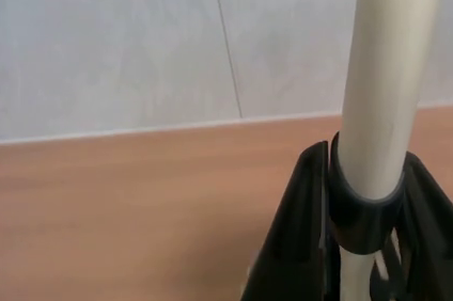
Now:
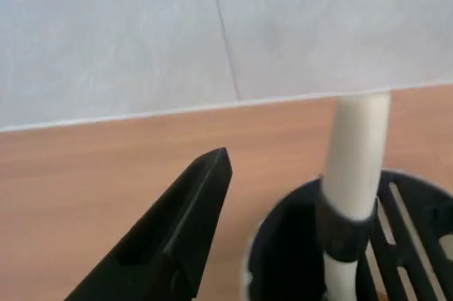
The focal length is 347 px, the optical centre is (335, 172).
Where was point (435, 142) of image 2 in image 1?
[433, 164]
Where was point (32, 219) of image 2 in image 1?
[33, 232]
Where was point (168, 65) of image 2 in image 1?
[172, 81]
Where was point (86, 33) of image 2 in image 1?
[93, 49]
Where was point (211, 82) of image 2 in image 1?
[213, 98]
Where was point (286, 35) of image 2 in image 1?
[289, 55]
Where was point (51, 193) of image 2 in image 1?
[53, 207]
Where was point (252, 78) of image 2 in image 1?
[254, 95]
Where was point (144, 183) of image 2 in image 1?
[144, 198]
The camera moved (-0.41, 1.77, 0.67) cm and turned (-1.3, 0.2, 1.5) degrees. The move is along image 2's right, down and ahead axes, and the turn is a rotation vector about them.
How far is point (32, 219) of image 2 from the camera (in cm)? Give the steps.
Same point in image 1: (33, 232)
Lens distortion: too large to triangulate
Depth by eye ≈ 41.0 cm
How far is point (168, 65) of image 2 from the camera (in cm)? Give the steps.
Same point in image 1: (172, 81)
Lens distortion: small
Without the rotation = (172, 81) rotated by (1.3, -0.2, -1.5) degrees = (167, 77)
Parallax in y = 77 - 65 = 12 px
Pixels from centre = 77 - 172 = -95 px
Depth = (focal length · move down - pixels from centre · move ahead) / parallax = (347 · 1.77 - (-95) · 0.67) / 12 = (614.19 - (-63.65)) / 12 = 677.84 / 12 = 56.5 cm
